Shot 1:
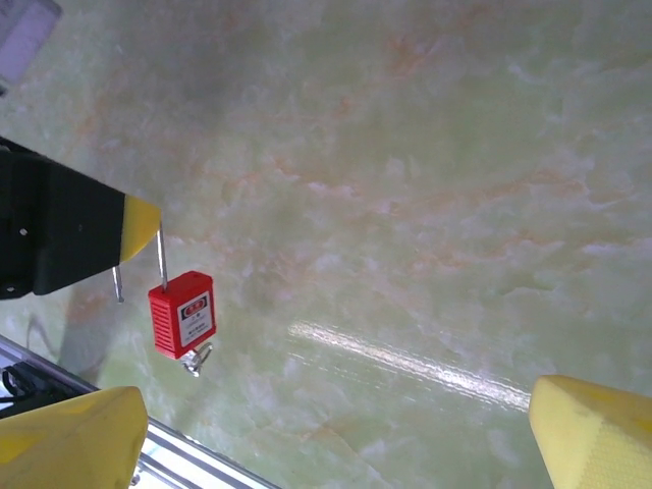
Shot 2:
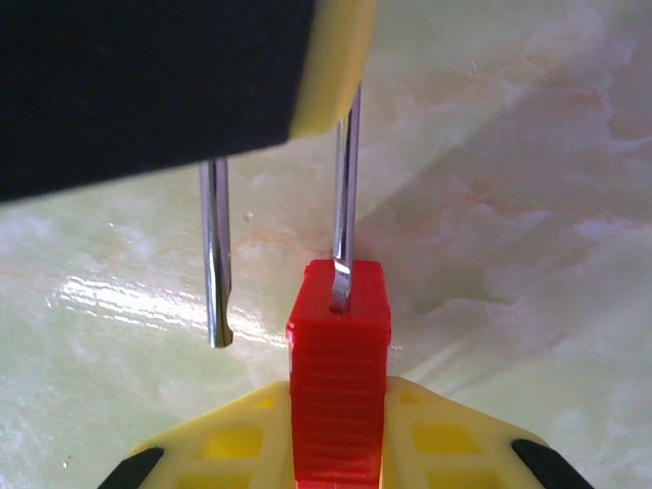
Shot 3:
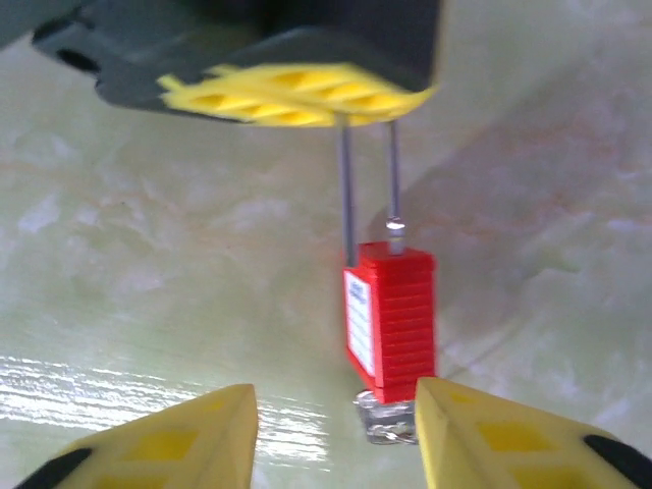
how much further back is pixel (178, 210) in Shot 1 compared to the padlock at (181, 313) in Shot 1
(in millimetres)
108 mm.
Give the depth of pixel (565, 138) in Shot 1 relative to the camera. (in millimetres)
216 mm.
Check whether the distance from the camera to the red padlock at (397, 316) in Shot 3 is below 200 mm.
Yes.
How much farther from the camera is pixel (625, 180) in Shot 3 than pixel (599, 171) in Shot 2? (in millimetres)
78 mm.
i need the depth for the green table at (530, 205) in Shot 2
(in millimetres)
111 mm.
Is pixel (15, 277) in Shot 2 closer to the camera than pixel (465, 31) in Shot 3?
Yes.
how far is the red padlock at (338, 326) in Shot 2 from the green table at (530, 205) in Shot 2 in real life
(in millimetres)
71 mm.
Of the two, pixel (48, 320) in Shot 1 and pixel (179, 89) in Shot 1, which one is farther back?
Pixel (48, 320) in Shot 1.
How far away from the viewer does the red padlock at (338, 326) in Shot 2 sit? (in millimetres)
74 mm.
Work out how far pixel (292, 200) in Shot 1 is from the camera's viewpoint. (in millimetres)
300 mm.
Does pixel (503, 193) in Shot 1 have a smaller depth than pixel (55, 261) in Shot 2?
No.
